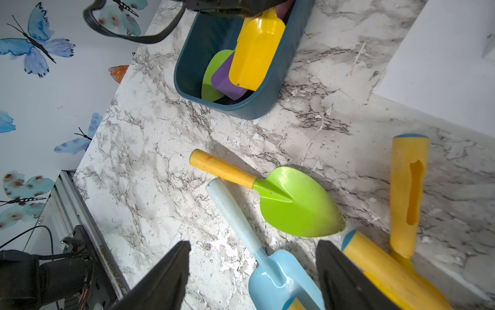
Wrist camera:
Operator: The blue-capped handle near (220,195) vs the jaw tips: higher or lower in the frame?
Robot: In the frame, the blue-capped handle near (220,195) appears higher than the jaw tips.
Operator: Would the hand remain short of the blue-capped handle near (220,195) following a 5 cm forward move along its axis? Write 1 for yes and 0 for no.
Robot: 1
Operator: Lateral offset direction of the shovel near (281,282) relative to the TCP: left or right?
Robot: I'd say right.
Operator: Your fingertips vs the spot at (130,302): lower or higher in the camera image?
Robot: The fingertips are higher in the camera image.
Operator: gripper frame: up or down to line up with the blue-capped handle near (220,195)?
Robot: You'd move down.
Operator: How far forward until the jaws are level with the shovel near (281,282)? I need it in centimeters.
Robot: It's 5.8 cm.
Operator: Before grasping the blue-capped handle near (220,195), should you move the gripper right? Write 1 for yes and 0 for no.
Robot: 0
